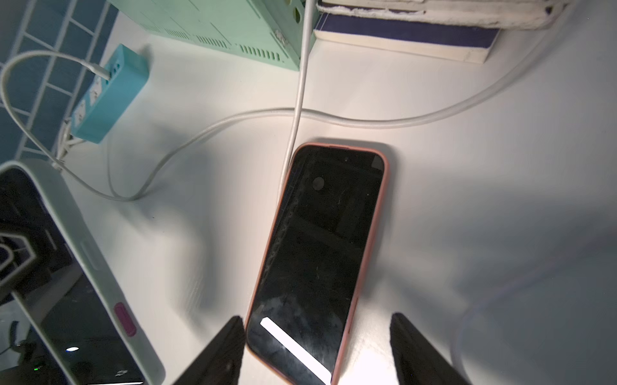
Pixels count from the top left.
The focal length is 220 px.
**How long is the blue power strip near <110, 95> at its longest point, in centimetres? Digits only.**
15.4

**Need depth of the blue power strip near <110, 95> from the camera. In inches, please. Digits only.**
12.4

